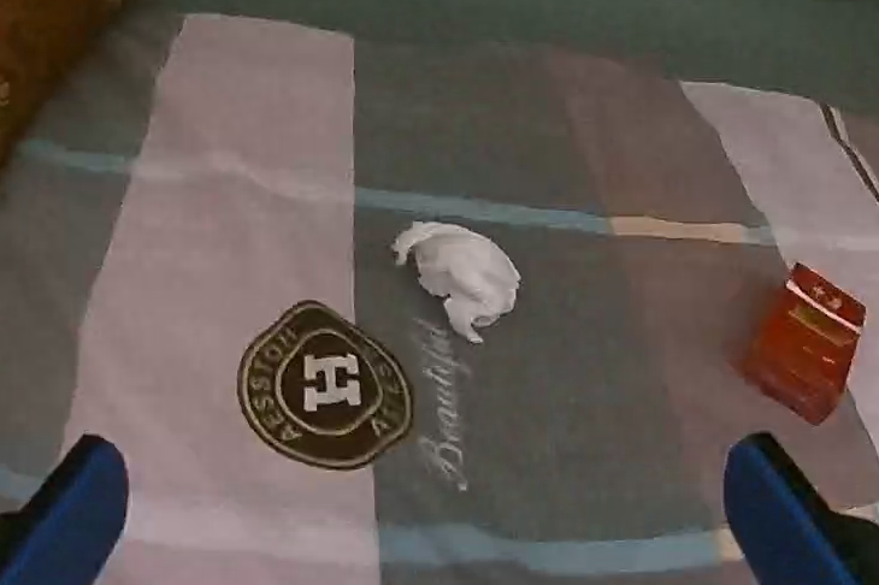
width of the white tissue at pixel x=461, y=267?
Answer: 37 mm
